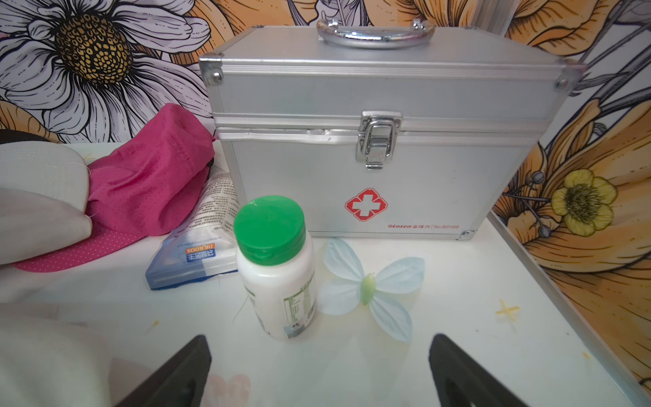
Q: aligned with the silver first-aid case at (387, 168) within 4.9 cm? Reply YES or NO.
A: NO.
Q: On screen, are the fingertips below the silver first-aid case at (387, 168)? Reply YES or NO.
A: YES.
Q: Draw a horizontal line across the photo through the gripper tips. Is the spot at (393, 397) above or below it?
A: Below.
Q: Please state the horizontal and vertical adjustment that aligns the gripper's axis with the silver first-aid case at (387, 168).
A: 5.9 cm to the right; 3.0 cm up.
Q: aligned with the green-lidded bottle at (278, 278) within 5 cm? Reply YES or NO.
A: YES.
